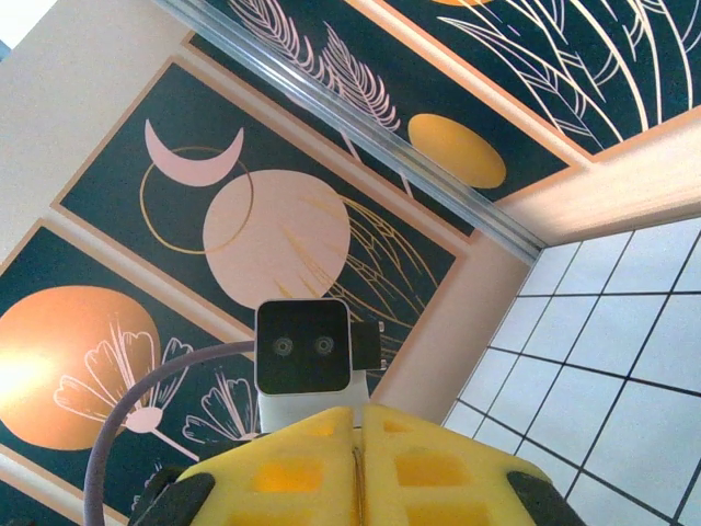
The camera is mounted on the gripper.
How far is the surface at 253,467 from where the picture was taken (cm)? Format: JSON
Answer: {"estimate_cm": 6.7}
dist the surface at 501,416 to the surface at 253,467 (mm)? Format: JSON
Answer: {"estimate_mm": 577}
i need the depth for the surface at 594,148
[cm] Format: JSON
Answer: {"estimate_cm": 50.7}
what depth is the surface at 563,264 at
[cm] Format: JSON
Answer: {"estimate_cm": 66.1}
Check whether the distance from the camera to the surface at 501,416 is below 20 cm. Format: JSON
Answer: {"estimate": false}
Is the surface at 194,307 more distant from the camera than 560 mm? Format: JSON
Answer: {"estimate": true}
